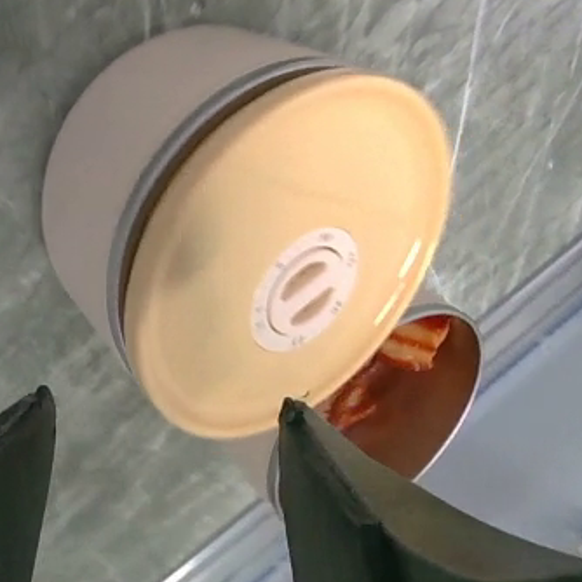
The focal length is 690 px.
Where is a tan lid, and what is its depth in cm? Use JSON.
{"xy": [286, 248], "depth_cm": 19.0}
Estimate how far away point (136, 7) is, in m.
0.209
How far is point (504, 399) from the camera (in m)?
0.486
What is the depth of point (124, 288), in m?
0.171
